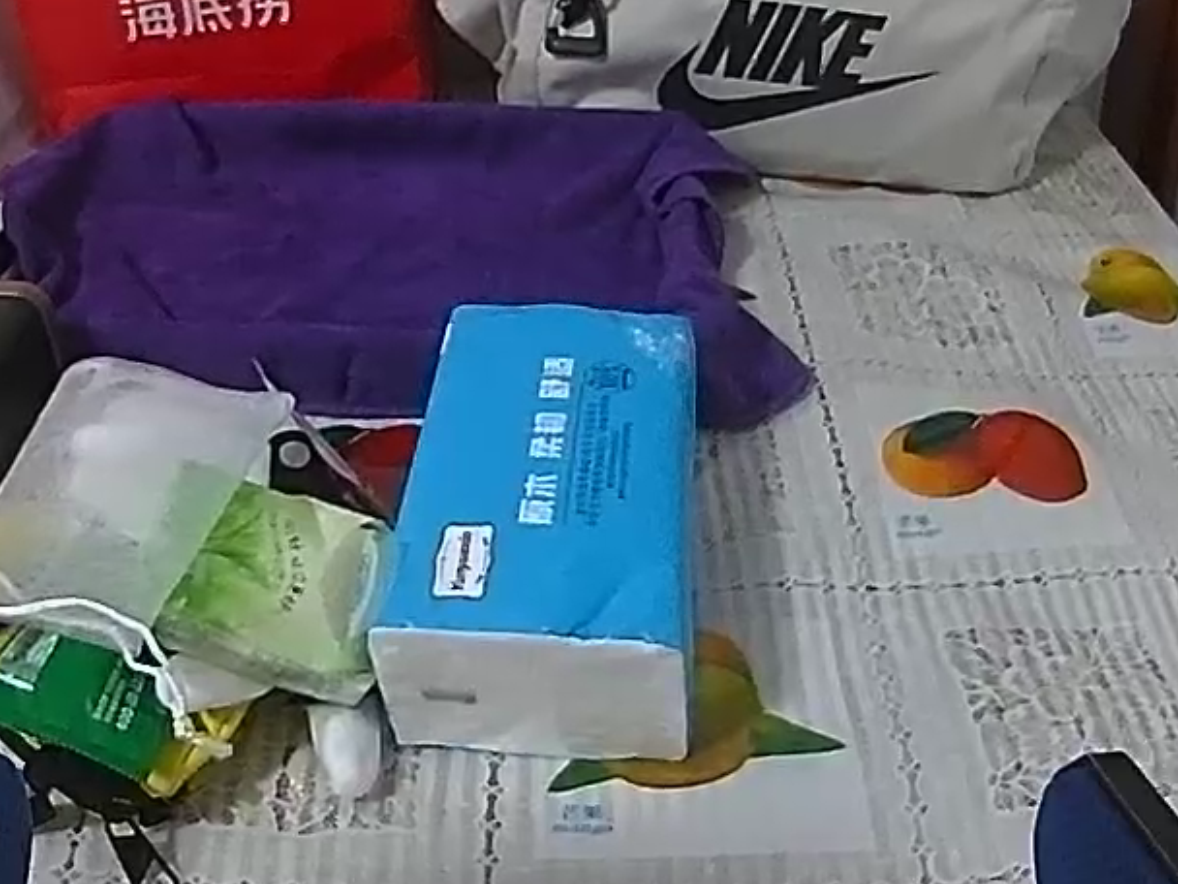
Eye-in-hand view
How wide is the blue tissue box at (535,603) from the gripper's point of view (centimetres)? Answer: 8.6 centimetres
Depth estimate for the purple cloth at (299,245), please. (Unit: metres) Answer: 0.576 metres
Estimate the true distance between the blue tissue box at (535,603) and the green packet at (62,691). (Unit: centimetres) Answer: 13.6 centimetres
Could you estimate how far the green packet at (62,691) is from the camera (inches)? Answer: 12.3 inches
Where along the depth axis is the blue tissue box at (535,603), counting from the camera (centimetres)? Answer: 32.7 centimetres
